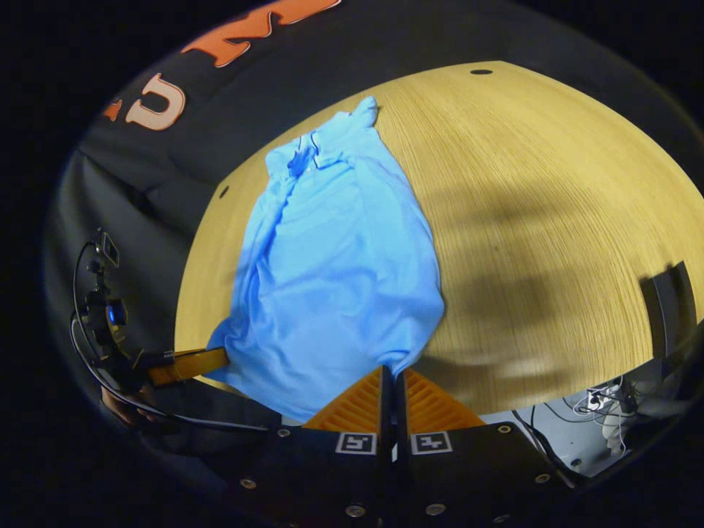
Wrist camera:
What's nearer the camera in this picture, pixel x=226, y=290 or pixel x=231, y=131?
Pixel x=226, y=290
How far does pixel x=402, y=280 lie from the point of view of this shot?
About 17.4 cm
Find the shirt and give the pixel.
x=334, y=270
